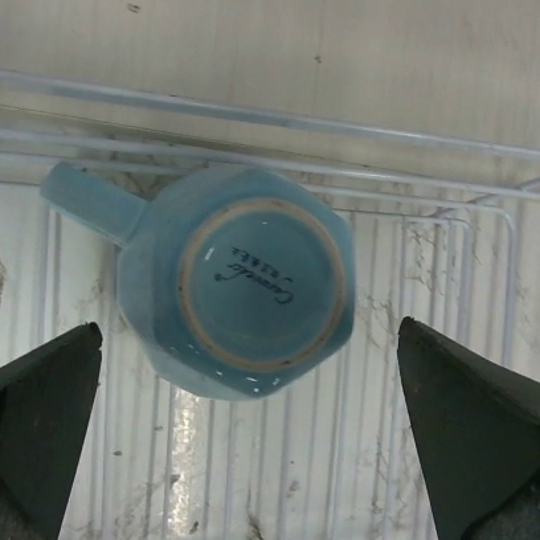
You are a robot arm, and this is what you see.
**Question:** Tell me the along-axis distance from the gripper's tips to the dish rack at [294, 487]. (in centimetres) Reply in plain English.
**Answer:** Counting only the direction the gripper points, the dish rack at [294, 487] is ahead of the jaw tips by 1.1 cm.

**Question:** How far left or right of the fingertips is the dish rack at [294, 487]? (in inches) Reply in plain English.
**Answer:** Taken left-right from the claw, the dish rack at [294, 487] is located 1.0 in to the right.

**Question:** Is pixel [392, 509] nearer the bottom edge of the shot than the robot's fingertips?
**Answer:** Yes.

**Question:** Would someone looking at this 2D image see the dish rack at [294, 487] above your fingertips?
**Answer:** No.

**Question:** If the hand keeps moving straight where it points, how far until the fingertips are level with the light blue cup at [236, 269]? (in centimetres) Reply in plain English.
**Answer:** Along where the gripper points, the separation between its tips and the light blue cup at [236, 269] is 0.9 cm.

